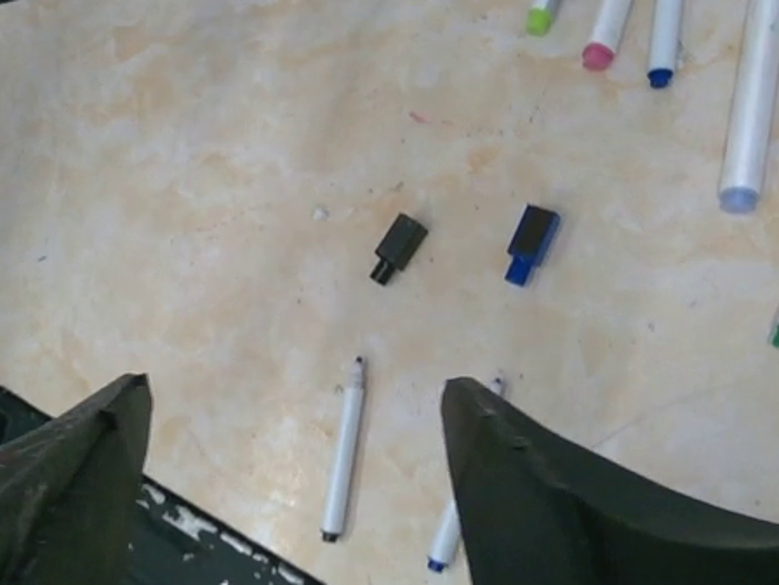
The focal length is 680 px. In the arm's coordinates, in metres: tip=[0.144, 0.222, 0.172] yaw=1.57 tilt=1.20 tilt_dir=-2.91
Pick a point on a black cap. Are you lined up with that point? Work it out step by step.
Black cap: at (399, 248)
Spot straight below the gripper: (496, 446)
Gap right in the picture ~ -0.035 m
Gap up in the picture ~ 0.089 m
Picture right, in the arm's axes = (cos(yaw), sin(yaw)) = (cos(1.57), sin(1.57)) = (0.001, 1.000)
Picture up, in the arm's axes = (-sin(yaw), cos(yaw)) = (-1.000, 0.001)
Move = gap right * picture right + gap up * picture up = -0.035 * (0.001, 1.000) + 0.089 * (-1.000, 0.001) = (-0.089, -0.035) m
Target = tip + move = (0.144, 0.222) + (-0.089, -0.035) = (0.055, 0.187) m
Distance to move = sqrt((-0.089)**2 + (-0.035)**2) = 0.096 m
Lined up (within 0.02 m)? 0.096 >= 0.02, so no
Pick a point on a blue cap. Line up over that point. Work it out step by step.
Blue cap: at (532, 242)
Spot straight below the gripper: (496, 446)
Gap right in the picture ~ 0.024 m
Gap up in the picture ~ 0.082 m
Picture right, in the arm's axes = (cos(yaw), sin(yaw)) = (cos(1.57), sin(1.57)) = (0.001, 1.000)
Picture up, in the arm's axes = (-sin(yaw), cos(yaw)) = (-1.000, 0.001)
Move = gap right * picture right + gap up * picture up = 0.024 * (0.001, 1.000) + 0.082 * (-1.000, 0.001) = (-0.082, 0.024) m
Target = tip + move = (0.144, 0.222) + (-0.082, 0.024) = (0.062, 0.246) m
Distance to move = sqrt((-0.082)**2 + 0.024**2) = 0.085 m
Lined up before moving (within 0.02 m)? 0.085 >= 0.02, so no
